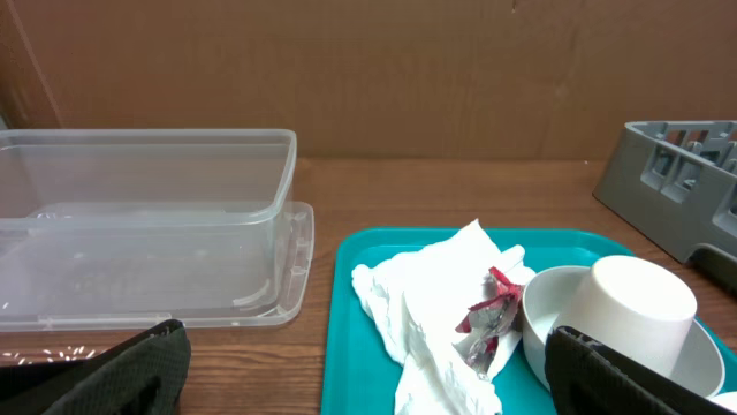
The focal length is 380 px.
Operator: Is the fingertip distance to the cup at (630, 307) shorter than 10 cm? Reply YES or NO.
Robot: NO
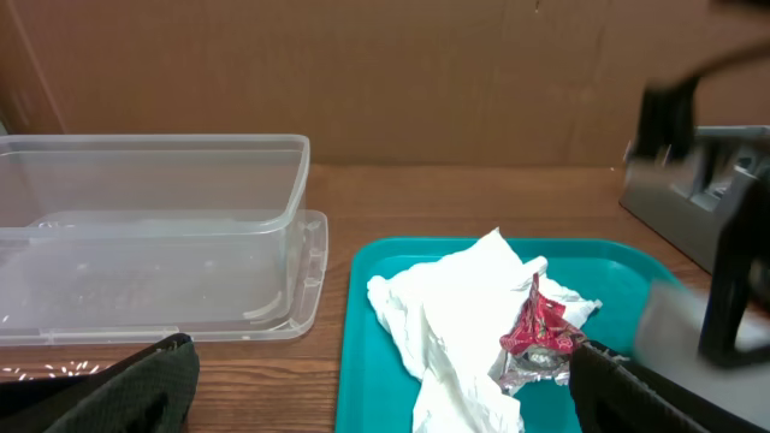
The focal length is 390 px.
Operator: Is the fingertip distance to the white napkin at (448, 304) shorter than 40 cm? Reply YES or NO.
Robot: YES
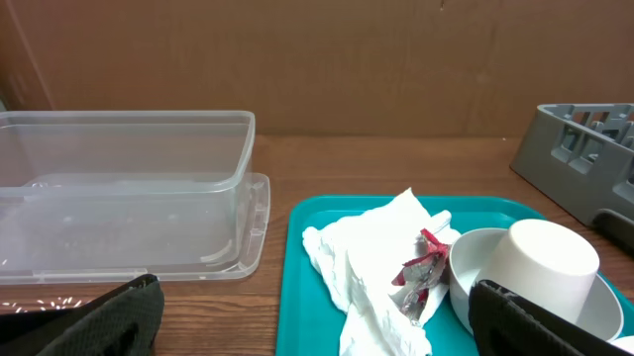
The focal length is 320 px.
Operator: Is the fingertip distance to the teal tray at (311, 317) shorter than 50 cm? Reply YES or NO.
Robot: YES
